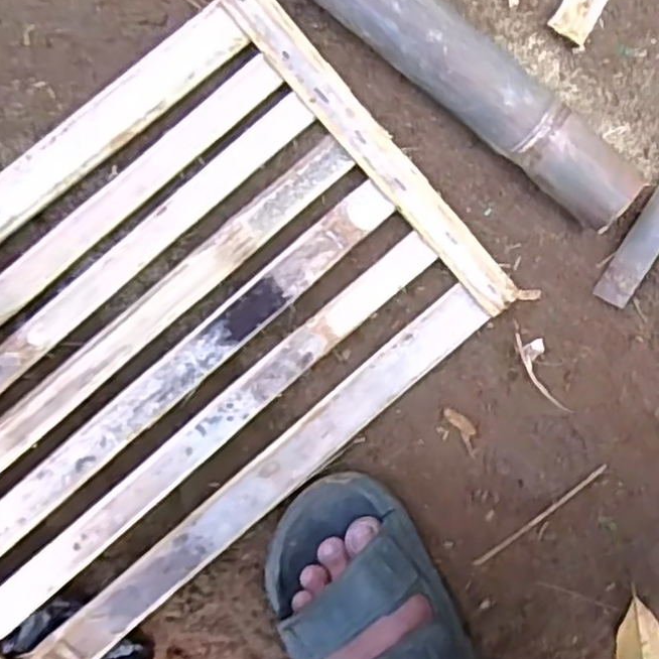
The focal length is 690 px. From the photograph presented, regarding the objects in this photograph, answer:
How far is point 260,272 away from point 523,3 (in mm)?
274

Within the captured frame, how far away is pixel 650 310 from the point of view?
49.9 cm

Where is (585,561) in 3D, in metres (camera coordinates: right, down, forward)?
(0.211, 0.186, 0.544)

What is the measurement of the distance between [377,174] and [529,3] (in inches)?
6.61

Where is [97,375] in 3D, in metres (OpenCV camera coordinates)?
(-0.151, 0.028, 0.535)

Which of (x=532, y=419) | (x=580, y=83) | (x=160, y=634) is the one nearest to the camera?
(x=580, y=83)

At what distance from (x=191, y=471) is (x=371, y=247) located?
0.678ft

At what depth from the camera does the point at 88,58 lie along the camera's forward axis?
520mm

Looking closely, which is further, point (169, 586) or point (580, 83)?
point (169, 586)

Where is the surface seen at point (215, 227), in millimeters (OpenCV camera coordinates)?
(-74, -77, 524)

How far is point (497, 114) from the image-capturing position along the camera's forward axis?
17.46 inches

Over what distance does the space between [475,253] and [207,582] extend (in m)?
0.321

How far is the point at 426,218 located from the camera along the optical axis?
49.1 centimetres

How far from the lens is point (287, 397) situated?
54.2 cm

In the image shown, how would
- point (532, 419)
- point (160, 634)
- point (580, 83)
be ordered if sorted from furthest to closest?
1. point (160, 634)
2. point (532, 419)
3. point (580, 83)

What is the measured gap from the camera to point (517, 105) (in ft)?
1.437

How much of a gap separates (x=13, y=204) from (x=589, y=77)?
411 millimetres

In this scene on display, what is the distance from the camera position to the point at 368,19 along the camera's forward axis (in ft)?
1.475

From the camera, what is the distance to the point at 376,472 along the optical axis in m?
0.547

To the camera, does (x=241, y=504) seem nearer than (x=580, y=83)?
No

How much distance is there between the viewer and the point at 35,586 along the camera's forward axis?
0.555 meters

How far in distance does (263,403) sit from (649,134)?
34.9cm
